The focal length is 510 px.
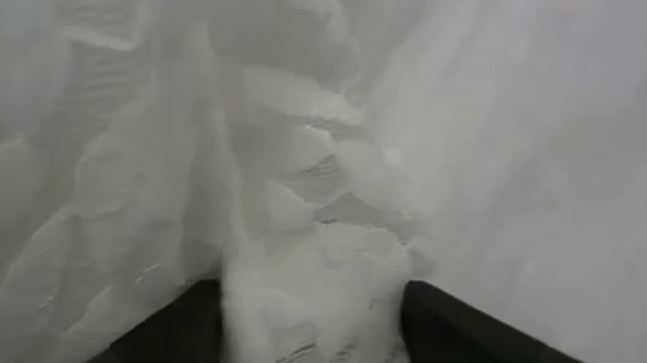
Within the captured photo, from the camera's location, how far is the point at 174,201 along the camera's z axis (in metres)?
0.097

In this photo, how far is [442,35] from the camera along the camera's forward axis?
120 millimetres

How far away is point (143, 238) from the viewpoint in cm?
9.4

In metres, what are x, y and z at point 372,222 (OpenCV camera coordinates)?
(0.010, 0.009, 0.104)

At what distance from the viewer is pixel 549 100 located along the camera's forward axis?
0.123 meters

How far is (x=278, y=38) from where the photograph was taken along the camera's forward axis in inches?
4.15

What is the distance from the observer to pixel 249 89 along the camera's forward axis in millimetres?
102

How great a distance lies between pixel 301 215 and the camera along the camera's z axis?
3.96 inches

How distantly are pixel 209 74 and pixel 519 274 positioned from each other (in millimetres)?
79

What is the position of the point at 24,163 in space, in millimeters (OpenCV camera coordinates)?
(-55, -3, 87)

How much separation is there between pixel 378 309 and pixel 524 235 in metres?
0.040

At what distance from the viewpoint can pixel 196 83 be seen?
100mm

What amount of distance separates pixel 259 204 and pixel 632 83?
90 mm

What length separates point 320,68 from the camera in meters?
0.108

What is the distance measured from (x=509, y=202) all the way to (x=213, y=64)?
0.236ft

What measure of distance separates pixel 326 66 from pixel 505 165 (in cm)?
4.6

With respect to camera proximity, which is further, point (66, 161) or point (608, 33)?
point (608, 33)

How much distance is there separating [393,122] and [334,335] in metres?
0.048

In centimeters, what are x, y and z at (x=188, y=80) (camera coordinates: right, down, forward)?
(-2.7, -2.0, 9.9)

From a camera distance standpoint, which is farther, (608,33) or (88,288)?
(608,33)
